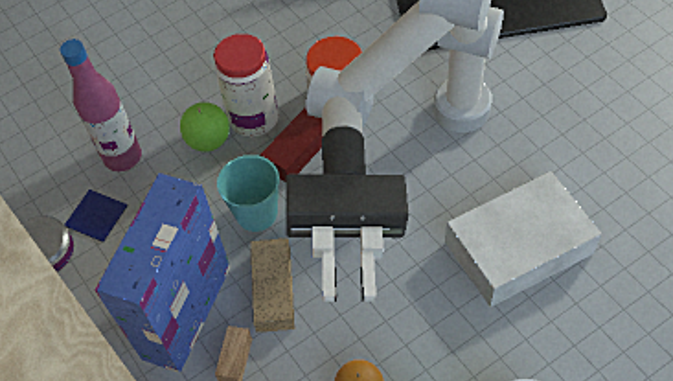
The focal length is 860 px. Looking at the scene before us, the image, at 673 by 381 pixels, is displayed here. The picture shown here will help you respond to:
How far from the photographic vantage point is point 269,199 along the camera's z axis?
1.14m

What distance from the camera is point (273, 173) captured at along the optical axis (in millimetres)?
1175

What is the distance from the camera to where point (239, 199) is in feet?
4.01

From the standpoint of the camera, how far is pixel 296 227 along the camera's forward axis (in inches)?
38.24

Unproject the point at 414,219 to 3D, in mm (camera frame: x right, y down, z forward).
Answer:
(109, 42, 1203)

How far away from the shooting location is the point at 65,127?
1.33m

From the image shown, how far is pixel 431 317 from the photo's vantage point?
44.04 inches

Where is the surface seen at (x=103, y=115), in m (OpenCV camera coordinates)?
(-0.317, -0.102, 1.175)

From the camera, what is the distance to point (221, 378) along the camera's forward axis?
1.06 metres

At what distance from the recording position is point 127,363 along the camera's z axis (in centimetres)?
110.7
